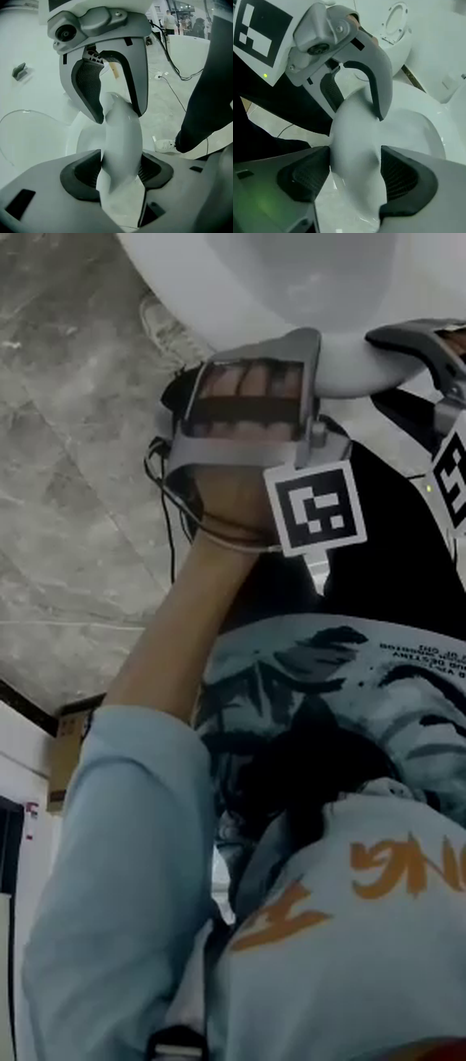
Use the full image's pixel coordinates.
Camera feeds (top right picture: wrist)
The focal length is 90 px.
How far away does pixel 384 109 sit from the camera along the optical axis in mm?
112

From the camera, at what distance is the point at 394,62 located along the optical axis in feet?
2.54

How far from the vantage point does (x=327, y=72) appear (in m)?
0.09

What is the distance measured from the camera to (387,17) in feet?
1.91

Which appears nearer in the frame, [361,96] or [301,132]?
[361,96]

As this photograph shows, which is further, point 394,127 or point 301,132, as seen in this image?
point 301,132

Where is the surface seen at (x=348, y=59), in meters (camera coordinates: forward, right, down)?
(0.073, -0.001, -0.049)

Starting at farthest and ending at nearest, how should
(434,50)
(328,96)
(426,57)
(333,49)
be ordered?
(426,57) > (434,50) > (328,96) > (333,49)

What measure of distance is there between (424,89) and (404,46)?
466mm

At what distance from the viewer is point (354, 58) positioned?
7.2 centimetres

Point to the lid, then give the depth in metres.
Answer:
(354, 141), 0.103 metres

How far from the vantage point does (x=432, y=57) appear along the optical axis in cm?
56.1

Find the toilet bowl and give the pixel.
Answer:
(427, 130)

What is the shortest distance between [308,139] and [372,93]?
29.60 inches

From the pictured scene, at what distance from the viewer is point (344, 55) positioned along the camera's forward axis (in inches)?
2.81

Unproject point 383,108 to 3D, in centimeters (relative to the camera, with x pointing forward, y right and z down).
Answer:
(10.8, 4.0, -0.9)

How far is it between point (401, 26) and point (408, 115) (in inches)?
35.81

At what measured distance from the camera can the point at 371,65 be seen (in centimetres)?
7.4
